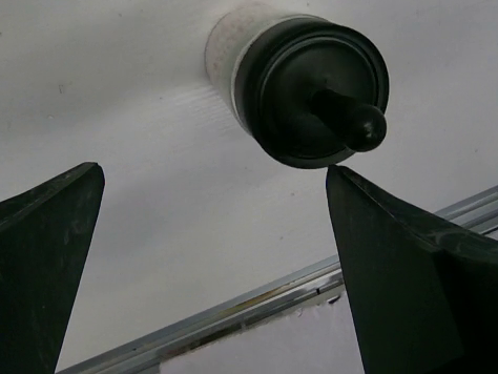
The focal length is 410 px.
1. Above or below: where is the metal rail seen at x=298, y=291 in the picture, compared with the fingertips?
below
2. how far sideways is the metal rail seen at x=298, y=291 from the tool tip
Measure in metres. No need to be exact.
right by 0.06 m
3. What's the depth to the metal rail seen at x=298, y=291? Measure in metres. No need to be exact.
about 0.34 m
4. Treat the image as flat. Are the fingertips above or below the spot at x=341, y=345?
above
